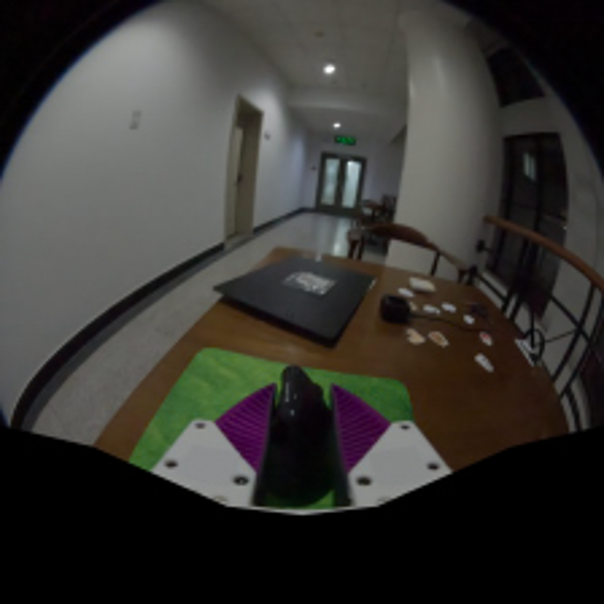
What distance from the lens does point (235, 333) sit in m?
0.32

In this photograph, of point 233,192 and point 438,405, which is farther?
point 233,192

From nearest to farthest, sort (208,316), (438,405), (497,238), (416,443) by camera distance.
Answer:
(416,443) < (438,405) < (208,316) < (497,238)

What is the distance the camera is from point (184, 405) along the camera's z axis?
0.20 metres

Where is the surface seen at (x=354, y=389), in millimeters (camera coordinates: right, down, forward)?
(59, 99, 248)

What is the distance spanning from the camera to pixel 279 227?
168.25 inches

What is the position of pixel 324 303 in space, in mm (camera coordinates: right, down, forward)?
(38, 4, 396)

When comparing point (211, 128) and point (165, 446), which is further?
point (211, 128)

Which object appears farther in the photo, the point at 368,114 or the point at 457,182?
the point at 368,114

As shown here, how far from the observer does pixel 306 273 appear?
1.662 ft

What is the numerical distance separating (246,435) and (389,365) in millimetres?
248

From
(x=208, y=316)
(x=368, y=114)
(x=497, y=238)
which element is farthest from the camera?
(x=497, y=238)

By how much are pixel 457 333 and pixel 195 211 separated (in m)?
2.31

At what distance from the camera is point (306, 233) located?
4.10m

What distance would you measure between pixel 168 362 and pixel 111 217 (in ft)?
4.85

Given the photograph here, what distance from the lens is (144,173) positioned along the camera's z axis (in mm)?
1197

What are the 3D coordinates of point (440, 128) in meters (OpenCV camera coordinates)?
(0.921, -1.151, 1.013)

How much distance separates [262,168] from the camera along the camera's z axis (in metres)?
3.25

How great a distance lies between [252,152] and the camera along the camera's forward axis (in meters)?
2.85

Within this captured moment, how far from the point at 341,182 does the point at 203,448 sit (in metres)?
6.72

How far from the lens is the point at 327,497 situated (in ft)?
0.44

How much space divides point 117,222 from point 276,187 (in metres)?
3.43

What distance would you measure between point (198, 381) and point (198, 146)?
7.379 feet
